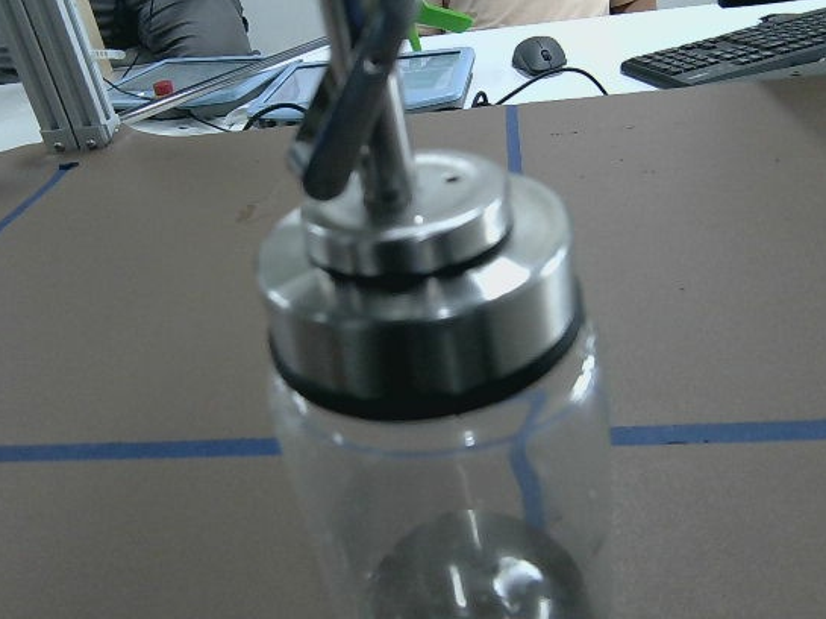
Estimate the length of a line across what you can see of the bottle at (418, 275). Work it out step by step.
Actual size ≈ 4.9 cm
Opposite edges: (262, 291), (570, 261)
Size in the image = √((570 - 262)² + (291 - 261)²) = 309 px
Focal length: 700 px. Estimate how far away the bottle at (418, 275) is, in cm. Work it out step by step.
Distance from the camera = focal length · actual size / size in the image = 700 · 4.9 / 309 = 11.1 cm
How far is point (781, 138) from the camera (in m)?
0.500
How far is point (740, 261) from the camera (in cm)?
37.8
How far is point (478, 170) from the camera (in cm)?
11.6
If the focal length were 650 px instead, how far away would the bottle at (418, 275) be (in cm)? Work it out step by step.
Distance from the camera = focal length · actual size / size in the image = 650 · 4.9 / 309 = 10.3 cm
